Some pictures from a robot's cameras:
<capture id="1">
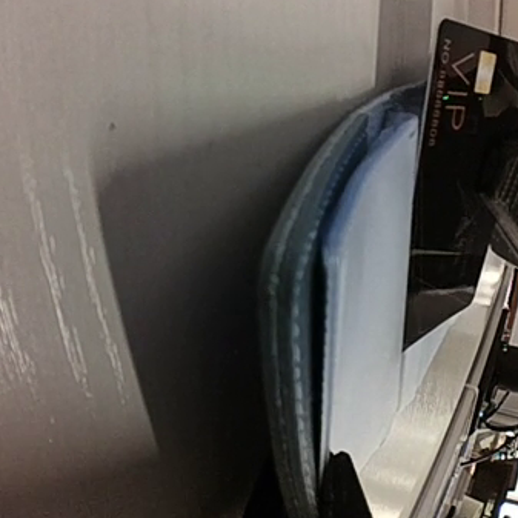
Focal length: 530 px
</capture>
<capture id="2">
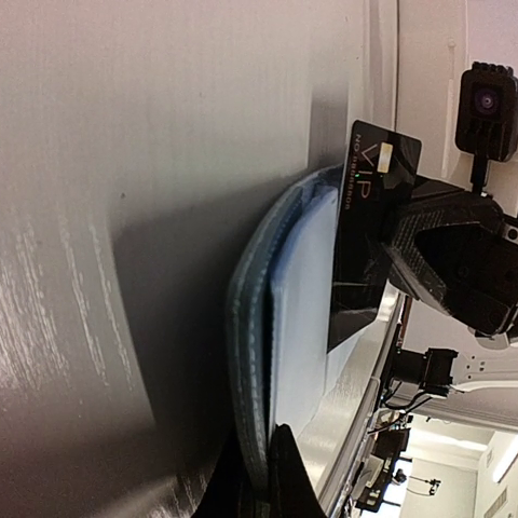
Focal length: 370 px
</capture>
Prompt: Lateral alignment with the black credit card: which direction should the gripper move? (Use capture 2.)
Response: Right.

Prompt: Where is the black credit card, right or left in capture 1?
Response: Right.

